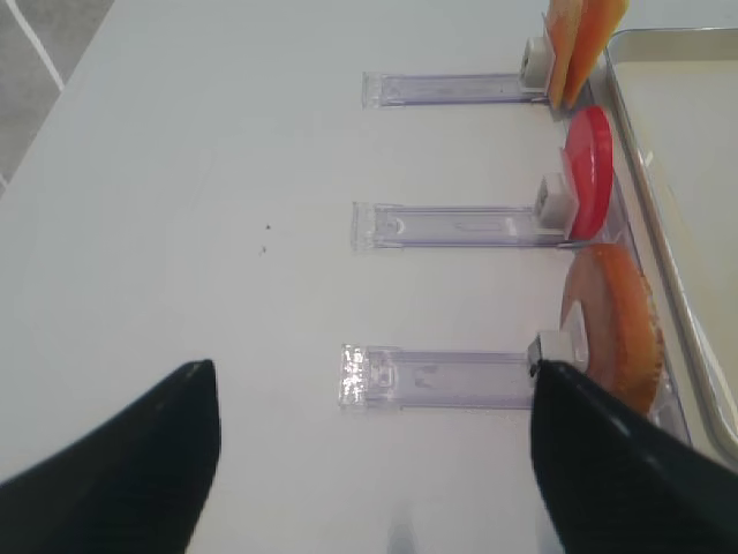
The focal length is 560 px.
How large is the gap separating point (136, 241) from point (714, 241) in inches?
15.47

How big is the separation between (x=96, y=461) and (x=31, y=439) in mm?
303

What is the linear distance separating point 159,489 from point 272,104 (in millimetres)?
433

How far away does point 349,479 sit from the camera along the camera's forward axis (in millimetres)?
302

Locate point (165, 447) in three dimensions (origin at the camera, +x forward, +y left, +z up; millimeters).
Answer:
(92, 33, -32)

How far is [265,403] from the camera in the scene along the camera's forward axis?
33.0 cm

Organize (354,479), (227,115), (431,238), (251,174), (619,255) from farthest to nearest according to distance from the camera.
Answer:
1. (227,115)
2. (251,174)
3. (431,238)
4. (354,479)
5. (619,255)

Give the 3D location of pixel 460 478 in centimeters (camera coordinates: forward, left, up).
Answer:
(29.9, -4.8, -11.9)

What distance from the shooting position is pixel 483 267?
376 millimetres

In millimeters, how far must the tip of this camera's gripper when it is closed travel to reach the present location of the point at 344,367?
223

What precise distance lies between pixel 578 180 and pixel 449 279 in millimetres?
101

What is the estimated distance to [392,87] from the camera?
0.490 metres

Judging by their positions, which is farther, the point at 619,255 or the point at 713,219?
the point at 713,219

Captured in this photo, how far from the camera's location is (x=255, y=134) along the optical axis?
0.467 meters

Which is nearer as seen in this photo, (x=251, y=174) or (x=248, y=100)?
(x=251, y=174)

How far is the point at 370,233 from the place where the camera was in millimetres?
398

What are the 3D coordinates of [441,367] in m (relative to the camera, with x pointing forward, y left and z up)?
(0.336, -0.042, -0.069)

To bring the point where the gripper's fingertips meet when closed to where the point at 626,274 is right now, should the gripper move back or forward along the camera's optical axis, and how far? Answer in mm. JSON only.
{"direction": "forward", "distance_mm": 130}

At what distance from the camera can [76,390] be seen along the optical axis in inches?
13.49

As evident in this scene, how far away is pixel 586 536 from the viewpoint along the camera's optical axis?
9.3 cm

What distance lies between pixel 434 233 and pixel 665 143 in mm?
191

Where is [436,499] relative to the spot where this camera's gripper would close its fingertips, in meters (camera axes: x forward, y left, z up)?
(0.173, -0.033, -0.100)

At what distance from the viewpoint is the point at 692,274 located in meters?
0.359

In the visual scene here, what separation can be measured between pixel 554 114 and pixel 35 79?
0.461 m

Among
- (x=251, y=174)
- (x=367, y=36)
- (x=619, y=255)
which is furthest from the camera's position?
(x=367, y=36)

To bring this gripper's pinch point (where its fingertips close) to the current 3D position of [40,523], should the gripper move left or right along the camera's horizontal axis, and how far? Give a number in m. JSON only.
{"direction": "left", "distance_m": 0.038}

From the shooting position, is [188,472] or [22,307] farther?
[22,307]
